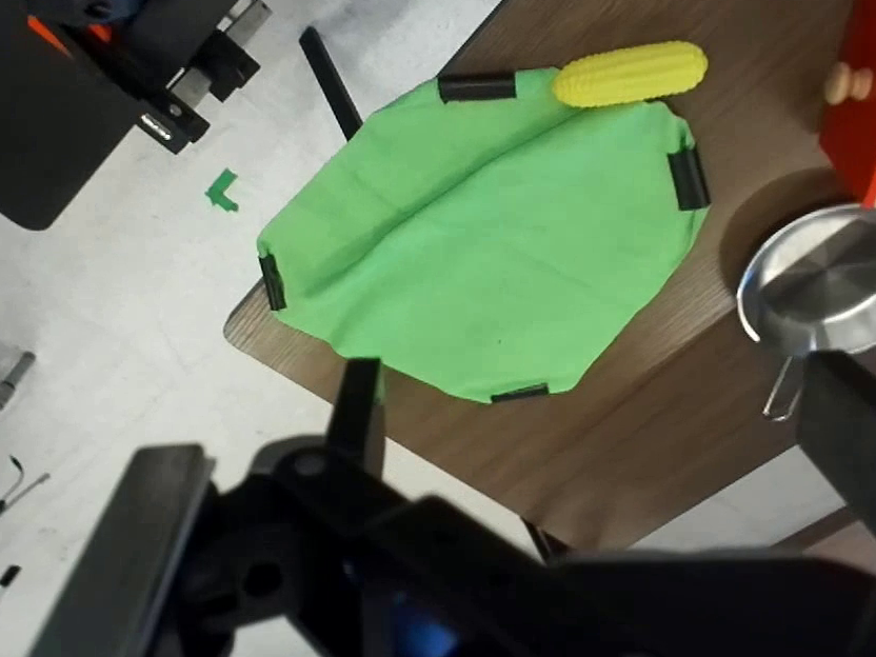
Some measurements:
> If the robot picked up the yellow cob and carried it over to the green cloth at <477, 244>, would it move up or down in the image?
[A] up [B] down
[B]
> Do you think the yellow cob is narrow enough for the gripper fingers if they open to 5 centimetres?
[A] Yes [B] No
[A]
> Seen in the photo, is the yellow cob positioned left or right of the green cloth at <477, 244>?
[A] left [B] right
[B]
